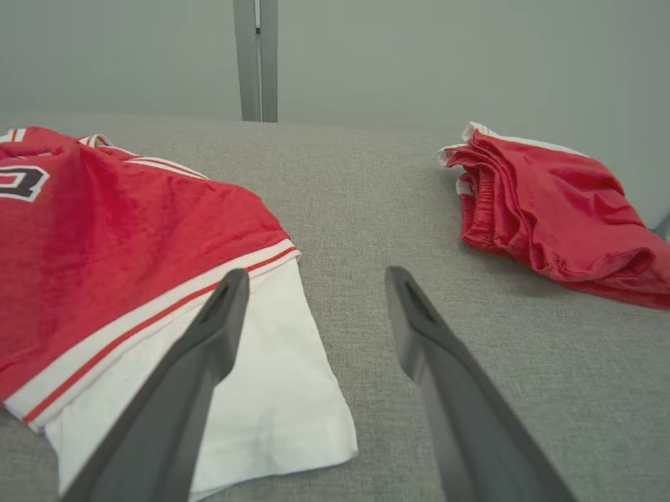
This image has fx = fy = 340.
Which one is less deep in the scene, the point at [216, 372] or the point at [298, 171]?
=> the point at [216, 372]
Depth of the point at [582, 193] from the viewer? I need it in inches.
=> 11.3 inches
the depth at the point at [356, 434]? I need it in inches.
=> 6.4 inches
